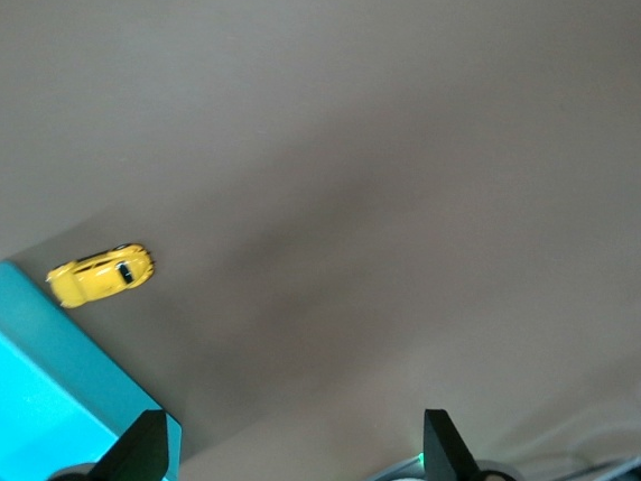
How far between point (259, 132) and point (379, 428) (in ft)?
1.458

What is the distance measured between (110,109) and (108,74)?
0.032m

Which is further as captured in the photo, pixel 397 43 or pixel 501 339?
pixel 501 339

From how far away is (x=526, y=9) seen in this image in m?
0.461

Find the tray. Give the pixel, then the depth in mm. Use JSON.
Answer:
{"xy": [29, 382], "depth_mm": 519}

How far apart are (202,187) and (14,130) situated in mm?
185

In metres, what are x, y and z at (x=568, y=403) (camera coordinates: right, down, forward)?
(0.386, 0.253, 0.661)

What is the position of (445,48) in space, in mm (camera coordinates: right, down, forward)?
(132, -203, 462)

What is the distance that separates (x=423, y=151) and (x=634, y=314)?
419 mm

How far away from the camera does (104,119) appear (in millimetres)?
436

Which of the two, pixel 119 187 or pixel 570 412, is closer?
pixel 119 187

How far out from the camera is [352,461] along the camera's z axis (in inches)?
24.96

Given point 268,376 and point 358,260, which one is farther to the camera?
point 268,376

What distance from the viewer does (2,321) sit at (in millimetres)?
388

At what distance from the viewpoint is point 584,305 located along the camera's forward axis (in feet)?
1.974

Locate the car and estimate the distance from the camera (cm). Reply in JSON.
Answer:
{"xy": [102, 274], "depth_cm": 45.9}

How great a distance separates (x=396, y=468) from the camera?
0.652 metres

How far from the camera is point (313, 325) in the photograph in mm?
548

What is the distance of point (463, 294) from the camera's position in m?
0.566
